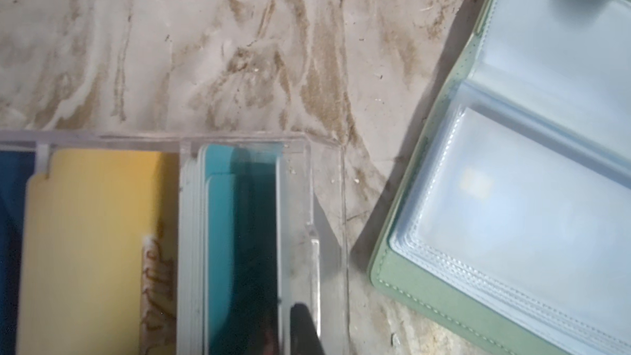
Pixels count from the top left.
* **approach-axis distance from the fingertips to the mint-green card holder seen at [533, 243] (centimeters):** 3.6
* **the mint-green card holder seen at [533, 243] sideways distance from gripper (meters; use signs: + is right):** +0.093
